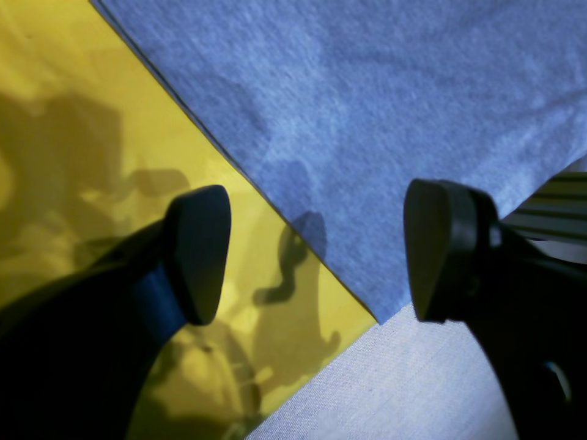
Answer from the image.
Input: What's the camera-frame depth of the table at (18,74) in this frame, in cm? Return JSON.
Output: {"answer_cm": 15.3}
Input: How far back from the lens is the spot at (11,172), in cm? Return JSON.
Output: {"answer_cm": 15.8}
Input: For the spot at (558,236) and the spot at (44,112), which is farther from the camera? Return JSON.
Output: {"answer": "spot at (558,236)"}
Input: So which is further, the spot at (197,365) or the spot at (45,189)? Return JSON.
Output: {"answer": "spot at (197,365)"}
